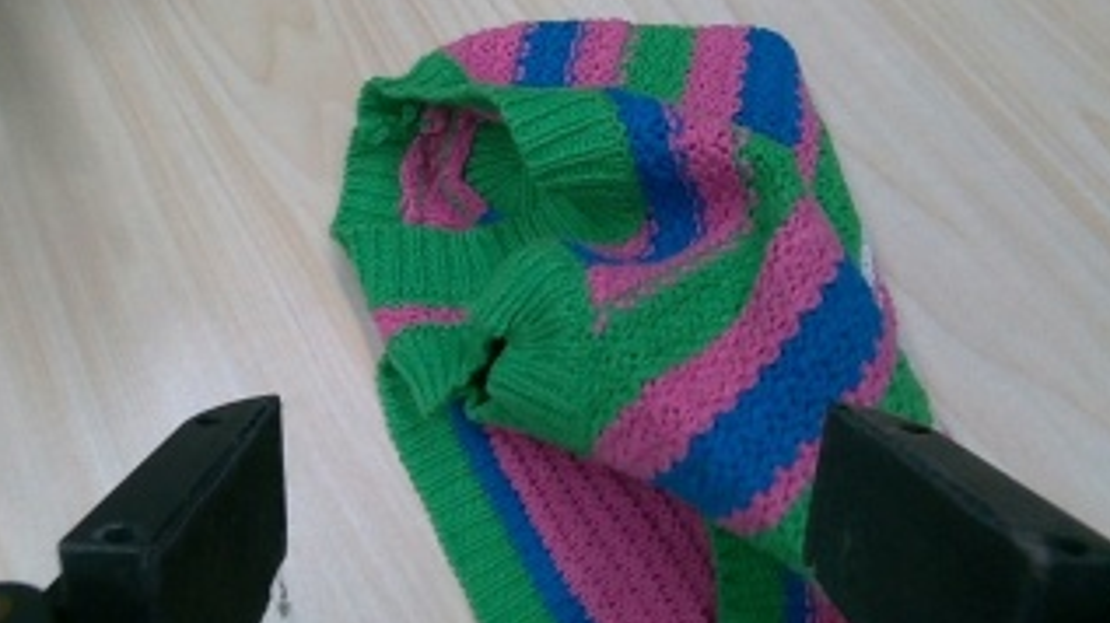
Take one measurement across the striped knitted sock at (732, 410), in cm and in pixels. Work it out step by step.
Actual size ≈ 11.3 cm
Edge pixels: (436, 520), (895, 350)
Apparent size = √((895 - 436)² + (520 - 350)²) = 489 px
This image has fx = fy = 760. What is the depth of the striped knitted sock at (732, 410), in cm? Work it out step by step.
Distance from the camera = focal length · actual size / apparent size = 760 · 11.3 / 489 = 17.6 cm
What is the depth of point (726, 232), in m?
0.17
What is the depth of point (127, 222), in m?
0.24
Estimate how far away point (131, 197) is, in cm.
24.2
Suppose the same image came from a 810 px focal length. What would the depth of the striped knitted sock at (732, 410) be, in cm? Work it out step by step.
Distance from the camera = focal length · actual size / apparent size = 810 · 11.3 / 489 = 18.7 cm
